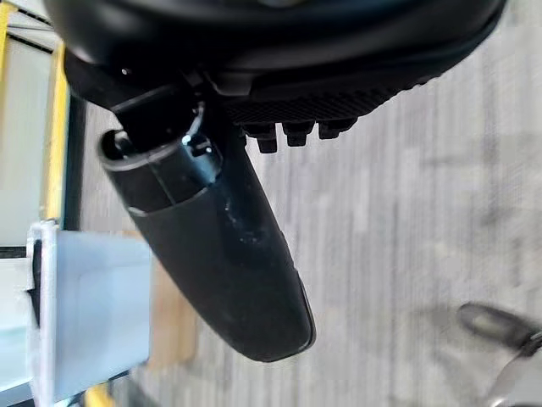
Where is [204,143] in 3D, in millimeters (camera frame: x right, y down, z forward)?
(-15, -16, 60)

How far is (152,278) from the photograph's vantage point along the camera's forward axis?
97.2 cm

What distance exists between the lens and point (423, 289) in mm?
550

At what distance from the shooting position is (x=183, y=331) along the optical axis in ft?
3.320

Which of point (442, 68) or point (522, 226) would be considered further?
point (522, 226)

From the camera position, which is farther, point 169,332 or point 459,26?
point 169,332

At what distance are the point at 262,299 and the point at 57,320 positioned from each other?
95.4 cm

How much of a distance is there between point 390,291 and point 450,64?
627 mm

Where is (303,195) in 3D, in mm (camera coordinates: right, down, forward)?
(106, -49, 791)

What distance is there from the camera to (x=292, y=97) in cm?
6.4

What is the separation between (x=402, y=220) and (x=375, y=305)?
0.212m

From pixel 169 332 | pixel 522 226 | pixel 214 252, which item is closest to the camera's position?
pixel 214 252

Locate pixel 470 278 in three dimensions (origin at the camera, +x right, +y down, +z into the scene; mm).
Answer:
(396, 133, 503)

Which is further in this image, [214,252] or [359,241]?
[359,241]

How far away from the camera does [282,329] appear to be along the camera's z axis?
9.3 centimetres

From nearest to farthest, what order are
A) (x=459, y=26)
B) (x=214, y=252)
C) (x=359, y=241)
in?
(x=459, y=26), (x=214, y=252), (x=359, y=241)

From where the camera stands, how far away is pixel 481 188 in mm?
510

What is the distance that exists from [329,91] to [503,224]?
607mm

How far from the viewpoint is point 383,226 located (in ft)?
2.027

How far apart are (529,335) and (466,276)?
4.98 inches

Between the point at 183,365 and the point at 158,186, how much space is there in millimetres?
1292

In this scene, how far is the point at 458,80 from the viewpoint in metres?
0.550

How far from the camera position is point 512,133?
484 millimetres
